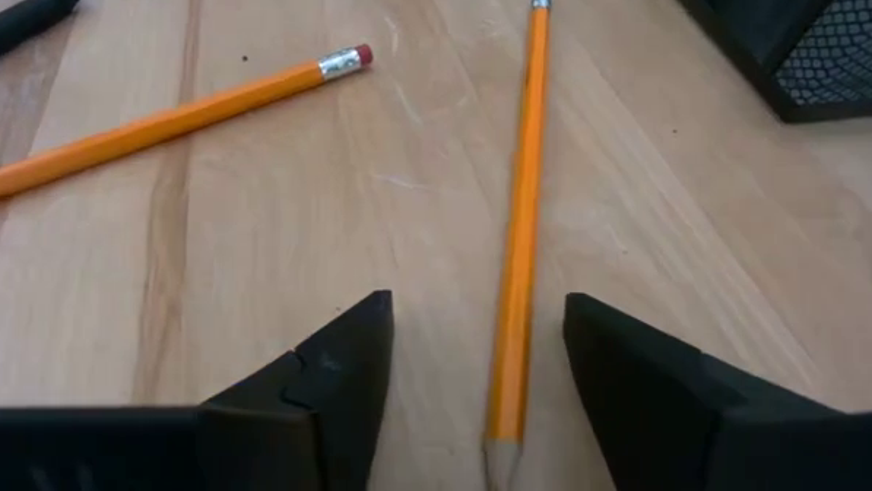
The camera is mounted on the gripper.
(1) gripper pushed 5 cm where it points... still short of the black pen at (44, 9)? Return a boolean.
Solution: True
(2) Compared with the jaws, is the orange pencil at (57, 162) on the left or the right? Use a full sentence.
Solution: The orange pencil at (57, 162) is positioned to the gripper's left.
(3) Figure out if the end effector must move up or down in its own image frame to point at the black pen at (44, 9). Use a full sentence.
Solution: To aim directly at the black pen at (44, 9), the end effector must shift, in its own camera frame, up.
